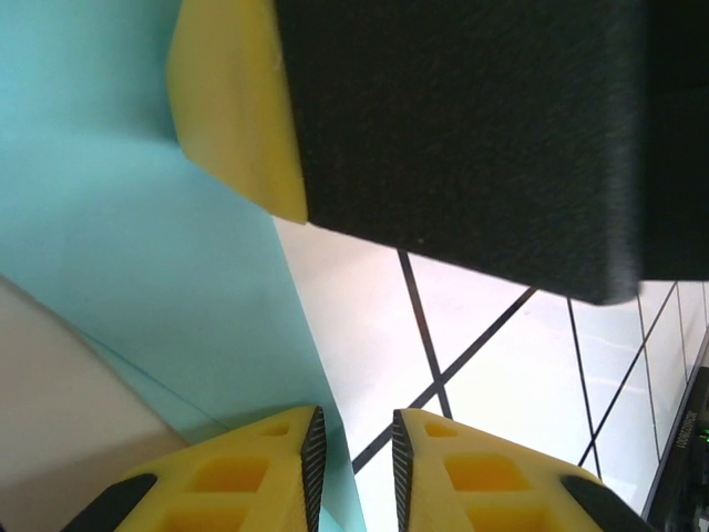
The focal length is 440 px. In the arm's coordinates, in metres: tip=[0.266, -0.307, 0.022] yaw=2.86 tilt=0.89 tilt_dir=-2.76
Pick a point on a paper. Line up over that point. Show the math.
Paper: at (141, 249)
Spot straight below the gripper: (320, 415)
Gap right in the image ≈ -0.041 m
Gap up in the image ≈ 0.036 m
Image right, in the arm's axes = (cos(yaw), sin(yaw)) = (cos(2.86), sin(2.86)) = (-0.961, 0.278)
Image up, in the arm's axes = (-sin(yaw), cos(yaw)) = (-0.278, -0.961)
Move = gap right × image right + gap up × image up = -0.041 × (-0.961, 0.278) + 0.036 × (-0.278, -0.961) = (0.029, -0.046) m
Target = tip + move = (0.266, -0.307) + (0.029, -0.046) = (0.295, -0.353) m
Length of the move = √(0.029² + (-0.046)²) = 0.054 m
Lined up before the move (within 0.02 m)? 0.054 ≥ 0.02, so no
